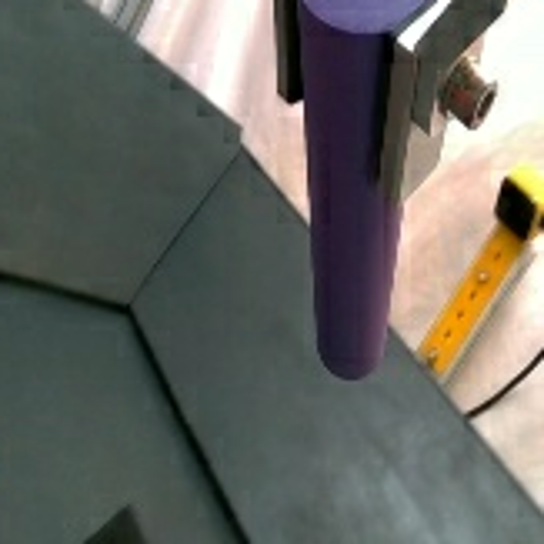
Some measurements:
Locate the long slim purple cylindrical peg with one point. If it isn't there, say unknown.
(355, 148)

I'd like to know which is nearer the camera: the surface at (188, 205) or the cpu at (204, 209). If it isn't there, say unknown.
unknown

